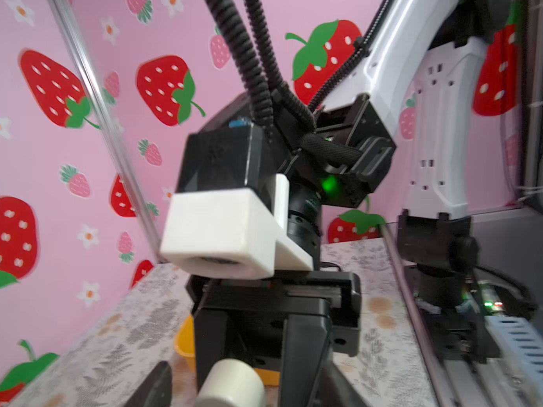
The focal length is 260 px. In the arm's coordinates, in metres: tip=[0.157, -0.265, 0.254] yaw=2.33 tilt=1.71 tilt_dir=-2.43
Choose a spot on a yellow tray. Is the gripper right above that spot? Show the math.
Yellow tray: at (186, 336)
Where the gripper would land: (244, 376)
Gap right in the image ≈ -0.161 m
Gap up in the image ≈ 0.294 m
Image right, in the arm's axes = (cos(yaw), sin(yaw)) = (cos(2.33), sin(2.33)) = (-0.688, 0.725)
Image up, in the arm's axes = (-sin(yaw), cos(yaw)) = (-0.725, -0.688)
Move = gap right · image right + gap up · image up = -0.161 · (-0.688, 0.725) + 0.294 · (-0.725, -0.688) = (-0.102, -0.319) m
New position = tip + move = (0.157, -0.265) + (-0.102, -0.319) = (0.055, -0.584) m
Length of the move = √((-0.102)² + (-0.319)²) = 0.335 m
Lined up (within 0.02 m)? 0.335 ≥ 0.02, so no
